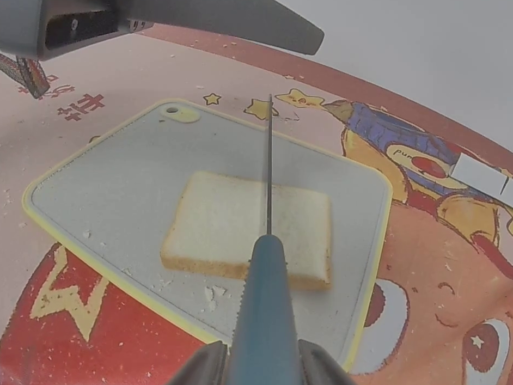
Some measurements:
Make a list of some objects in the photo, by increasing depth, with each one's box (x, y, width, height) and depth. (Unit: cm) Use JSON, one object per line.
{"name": "white bread slice", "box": [161, 171, 170, 119], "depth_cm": 17.6}
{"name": "gray cutting board", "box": [23, 100, 369, 268], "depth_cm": 19.1}

